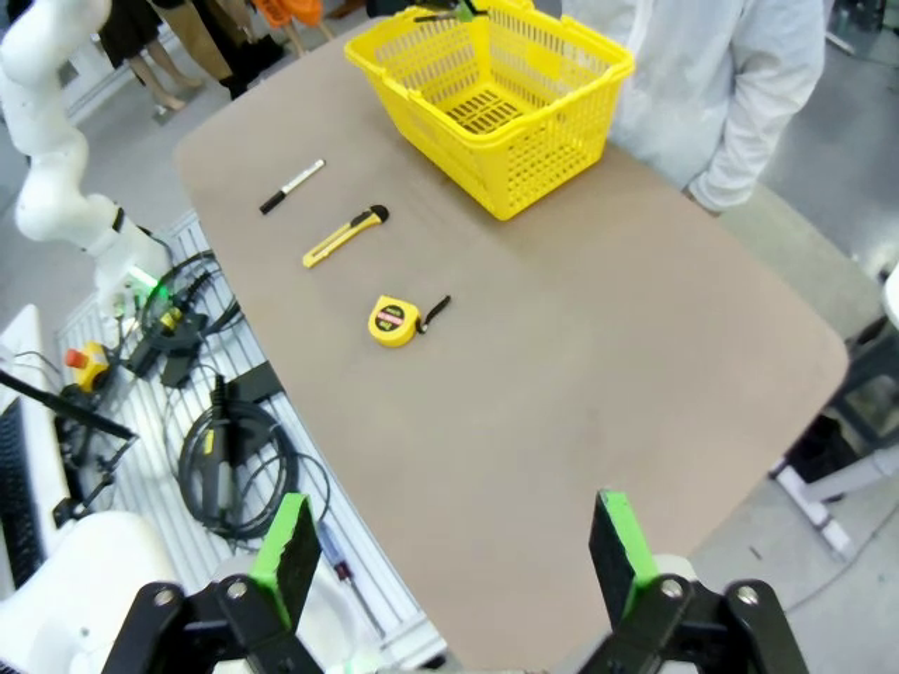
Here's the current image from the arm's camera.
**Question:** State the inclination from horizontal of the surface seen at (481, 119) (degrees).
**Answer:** 0 deg.

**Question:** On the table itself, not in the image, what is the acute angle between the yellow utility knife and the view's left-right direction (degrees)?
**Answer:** 33 deg.

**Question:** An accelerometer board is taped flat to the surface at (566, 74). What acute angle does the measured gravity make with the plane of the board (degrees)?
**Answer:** 8 deg.

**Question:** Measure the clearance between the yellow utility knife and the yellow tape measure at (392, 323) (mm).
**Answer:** 131 mm.

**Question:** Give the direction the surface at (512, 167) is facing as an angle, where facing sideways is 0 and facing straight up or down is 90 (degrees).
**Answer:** 9 deg.

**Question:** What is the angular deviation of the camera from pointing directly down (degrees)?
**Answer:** 29 deg.

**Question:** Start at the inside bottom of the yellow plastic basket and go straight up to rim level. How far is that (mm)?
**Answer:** 183 mm.

